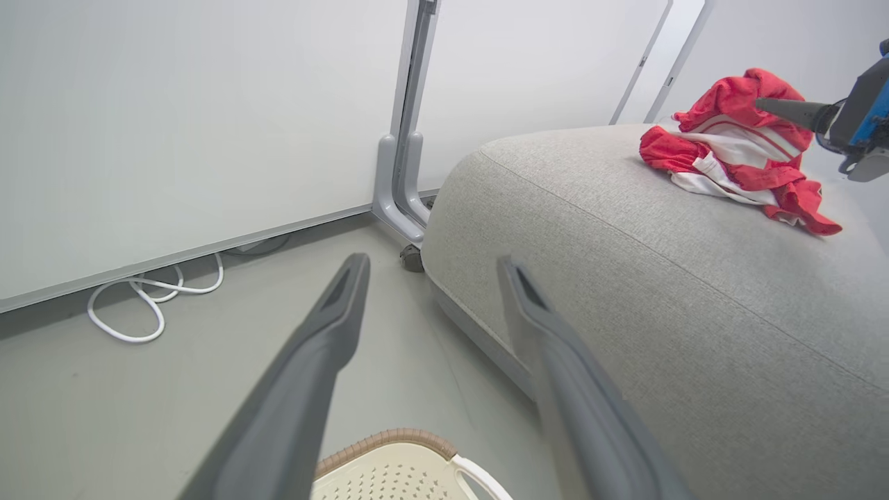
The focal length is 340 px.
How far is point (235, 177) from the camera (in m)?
0.538
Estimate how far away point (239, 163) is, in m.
0.530
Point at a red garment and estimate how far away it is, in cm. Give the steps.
Pixel: (730, 153)
Opposite edges: (735, 200), (778, 77)
Apparent size = sqrt((778 - 735)**2 + (200 - 77)**2) = 130 px
True size ~ 14.2 cm
Depth = focal length * true size / apparent size = 340 * 14.2 / 130 = 37.1 cm
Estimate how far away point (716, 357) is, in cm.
29.0
